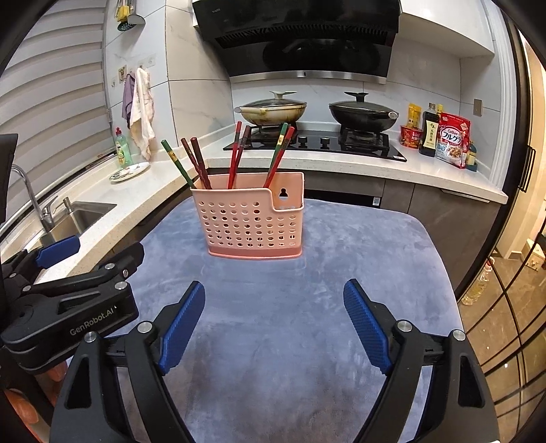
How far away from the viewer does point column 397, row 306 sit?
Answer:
11 inches
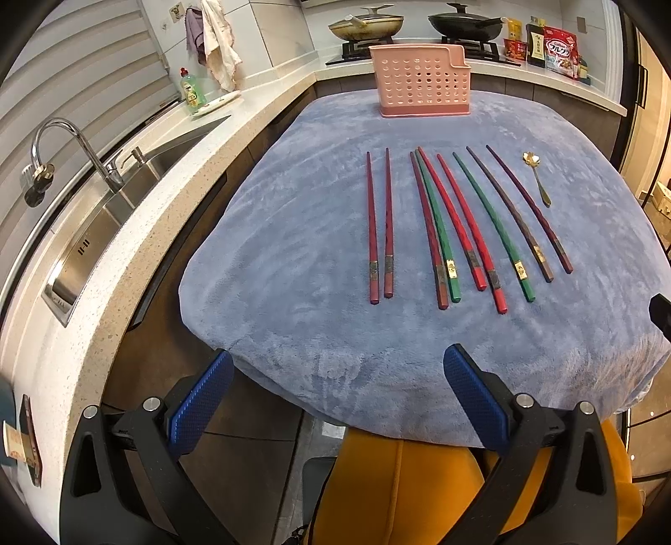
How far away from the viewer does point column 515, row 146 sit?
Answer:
12 inches
